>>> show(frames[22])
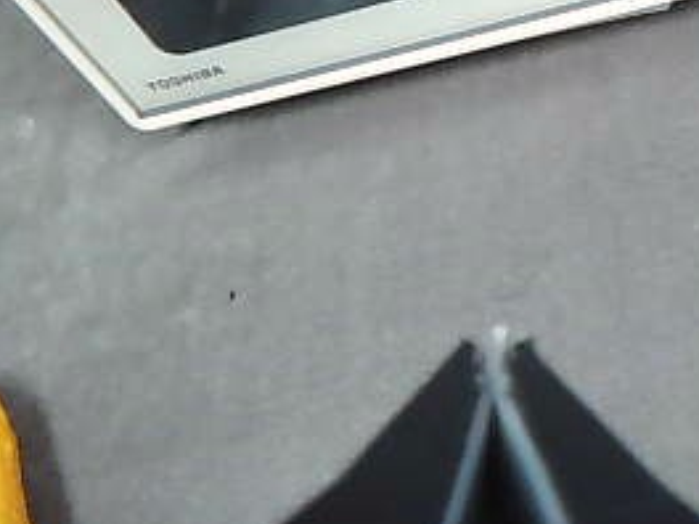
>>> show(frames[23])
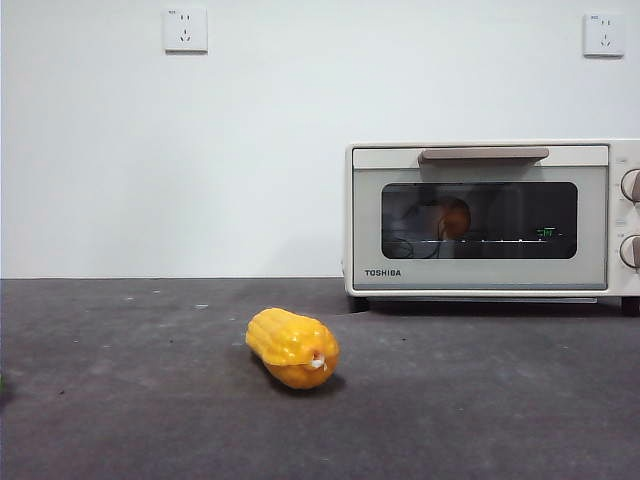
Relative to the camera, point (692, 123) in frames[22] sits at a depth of 21.1 inches.
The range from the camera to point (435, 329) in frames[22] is 21.0 inches.
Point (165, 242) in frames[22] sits 24.5 inches from the camera.
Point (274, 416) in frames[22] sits 21.4 inches from the camera.
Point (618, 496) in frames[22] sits 3.7 inches from the camera.
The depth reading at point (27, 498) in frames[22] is 22.6 inches.
